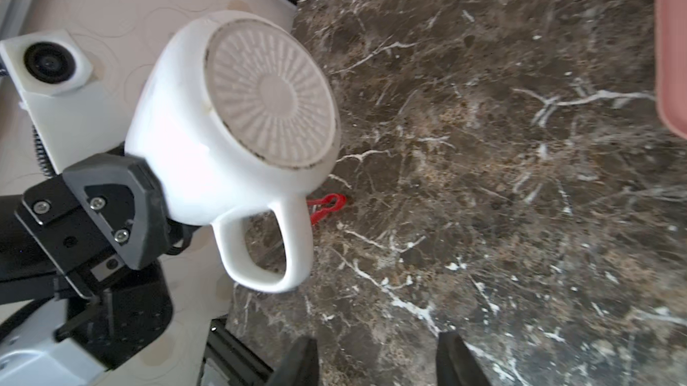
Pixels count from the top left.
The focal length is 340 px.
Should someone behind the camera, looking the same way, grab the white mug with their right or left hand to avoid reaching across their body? left
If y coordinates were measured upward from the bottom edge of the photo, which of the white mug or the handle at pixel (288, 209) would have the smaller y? the handle
